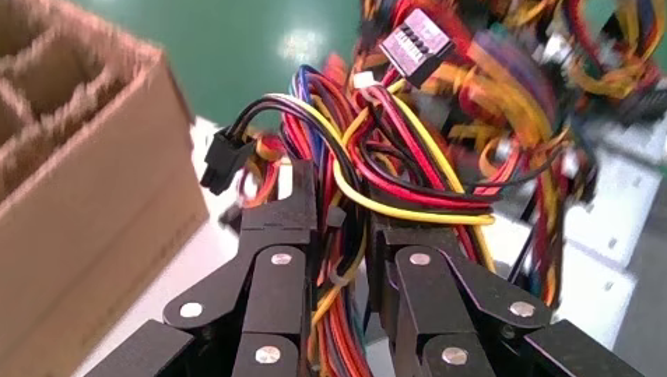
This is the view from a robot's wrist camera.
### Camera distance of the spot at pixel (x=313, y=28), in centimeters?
I'd say 195.8 centimeters.

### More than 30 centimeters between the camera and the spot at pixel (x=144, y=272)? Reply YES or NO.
YES

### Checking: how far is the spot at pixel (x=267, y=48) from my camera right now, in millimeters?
About 1905 millimeters from the camera.

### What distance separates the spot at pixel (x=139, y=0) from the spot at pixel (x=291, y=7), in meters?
Around 0.527 meters, point to point.

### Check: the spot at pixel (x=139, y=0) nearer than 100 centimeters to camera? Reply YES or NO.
NO

